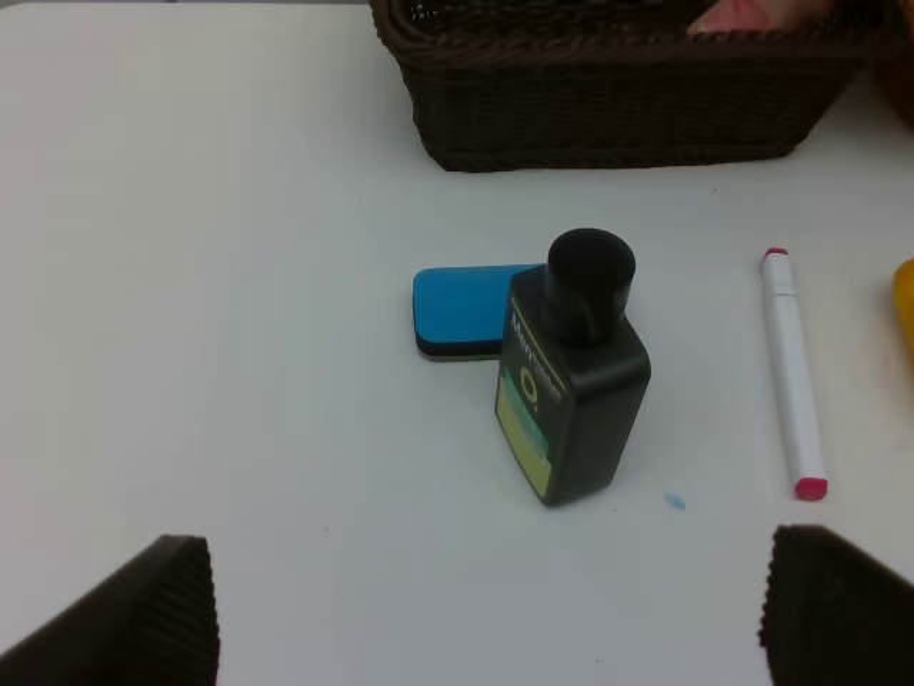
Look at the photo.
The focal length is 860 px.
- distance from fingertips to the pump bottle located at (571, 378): 203 millimeters.
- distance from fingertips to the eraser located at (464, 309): 325 millimeters.
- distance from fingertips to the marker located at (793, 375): 351 millimeters.
